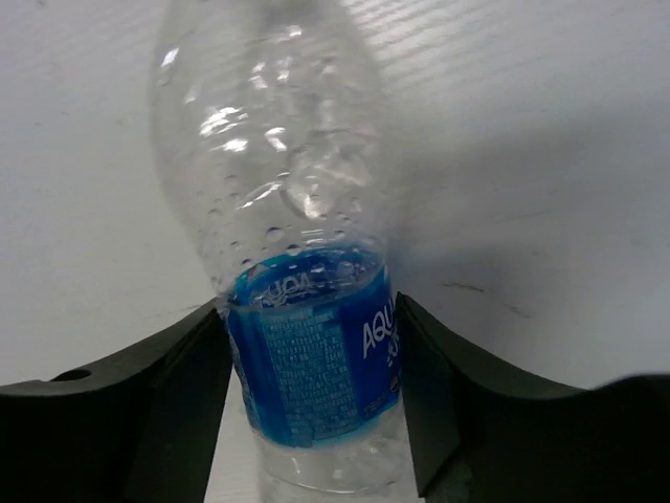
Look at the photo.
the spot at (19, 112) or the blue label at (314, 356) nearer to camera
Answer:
The blue label at (314, 356)
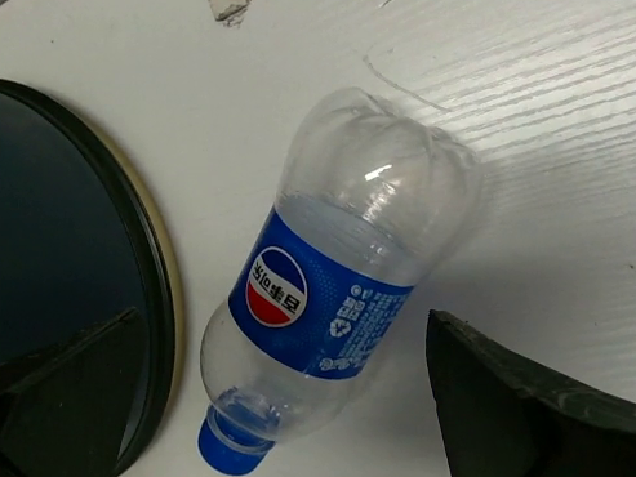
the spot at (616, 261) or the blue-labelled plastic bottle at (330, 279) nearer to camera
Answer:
The blue-labelled plastic bottle at (330, 279)
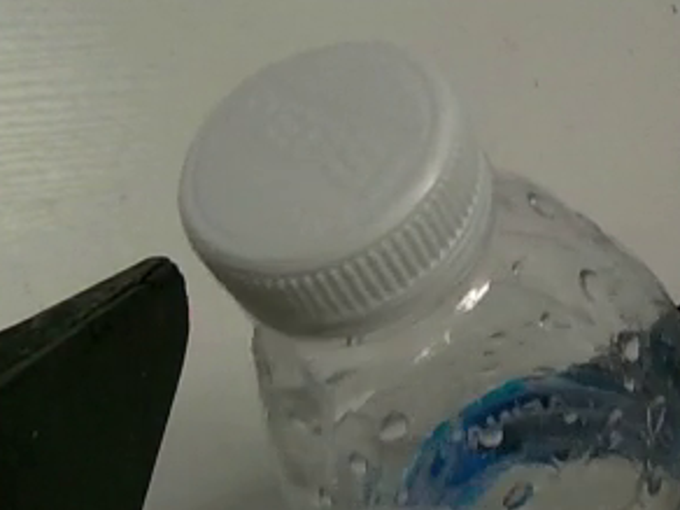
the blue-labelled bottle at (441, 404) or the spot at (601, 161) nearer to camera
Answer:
The blue-labelled bottle at (441, 404)
